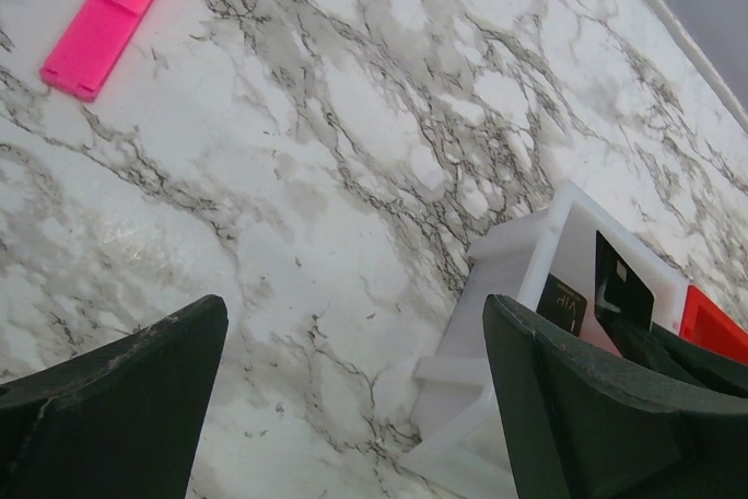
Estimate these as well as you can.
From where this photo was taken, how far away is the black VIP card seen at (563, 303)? 344 millimetres
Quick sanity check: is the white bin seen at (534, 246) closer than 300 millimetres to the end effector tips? yes
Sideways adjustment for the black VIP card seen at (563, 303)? 142 millimetres right
